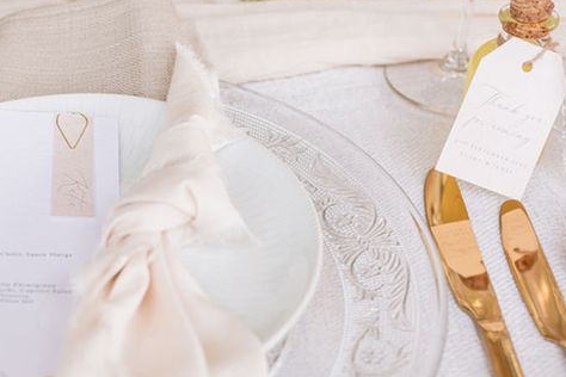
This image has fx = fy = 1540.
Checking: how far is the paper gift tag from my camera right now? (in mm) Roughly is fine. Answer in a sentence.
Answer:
Seen from the camera, the paper gift tag lies at a depth of 765 millimeters.
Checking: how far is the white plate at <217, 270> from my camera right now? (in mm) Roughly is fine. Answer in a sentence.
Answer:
Seen from the camera, the white plate at <217, 270> lies at a depth of 672 millimeters.
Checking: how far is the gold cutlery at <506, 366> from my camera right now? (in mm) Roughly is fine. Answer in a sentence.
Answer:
Seen from the camera, the gold cutlery at <506, 366> lies at a depth of 675 millimeters.
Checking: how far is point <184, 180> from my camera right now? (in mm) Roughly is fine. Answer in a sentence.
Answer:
Seen from the camera, point <184, 180> lies at a depth of 652 millimeters.
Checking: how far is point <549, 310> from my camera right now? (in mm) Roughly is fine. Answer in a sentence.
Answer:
Seen from the camera, point <549, 310> lies at a depth of 708 millimeters.
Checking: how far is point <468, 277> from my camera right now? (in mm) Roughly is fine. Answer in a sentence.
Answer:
Seen from the camera, point <468, 277> lies at a depth of 718 millimeters.
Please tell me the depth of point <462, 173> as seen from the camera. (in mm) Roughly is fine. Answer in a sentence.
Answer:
Point <462, 173> has a depth from the camera of 772 millimeters.
